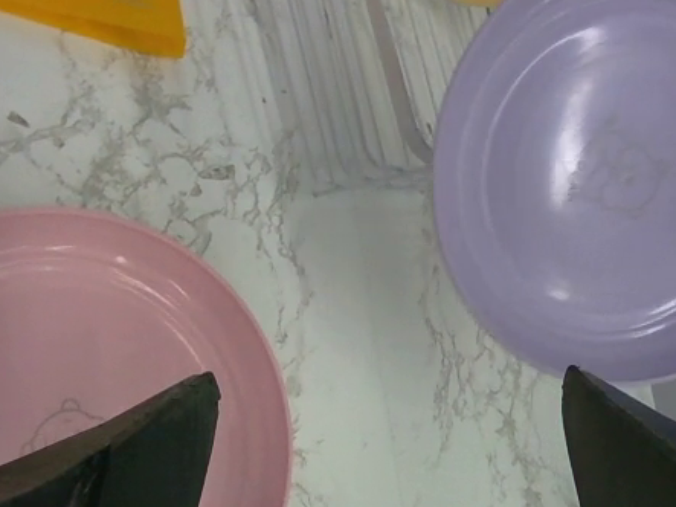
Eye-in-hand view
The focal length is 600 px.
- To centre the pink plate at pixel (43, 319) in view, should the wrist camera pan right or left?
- Left
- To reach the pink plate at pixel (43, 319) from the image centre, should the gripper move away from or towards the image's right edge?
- Away from
